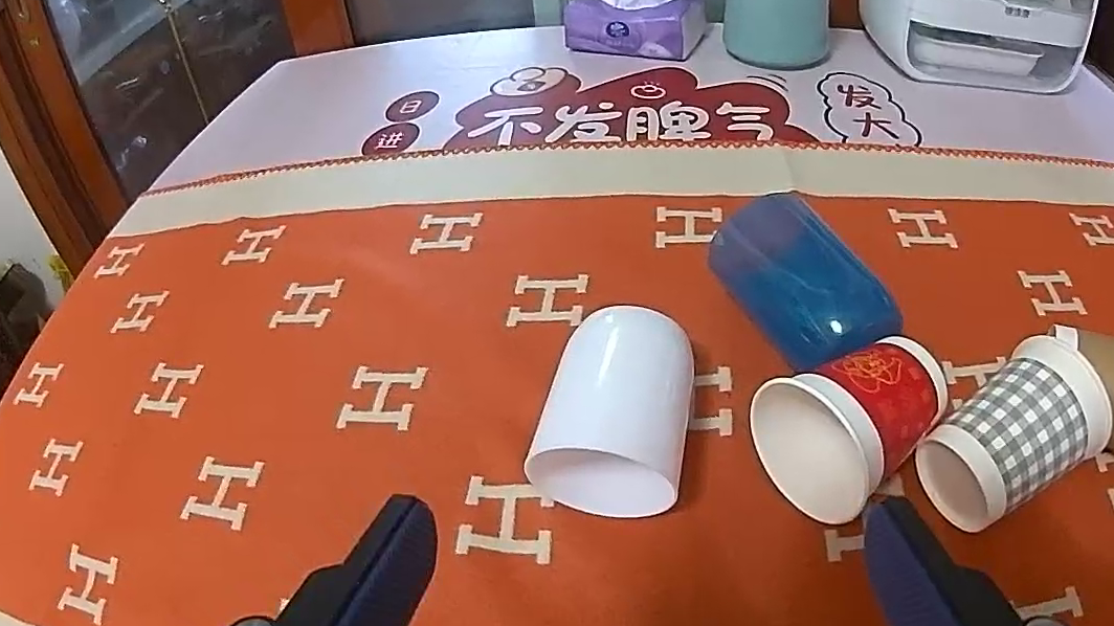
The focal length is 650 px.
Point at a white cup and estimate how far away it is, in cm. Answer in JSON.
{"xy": [607, 446], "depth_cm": 26.7}
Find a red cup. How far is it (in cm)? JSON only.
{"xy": [828, 431], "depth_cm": 28.1}
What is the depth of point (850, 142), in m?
0.538
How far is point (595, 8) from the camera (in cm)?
64.8
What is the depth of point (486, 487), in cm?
31.6
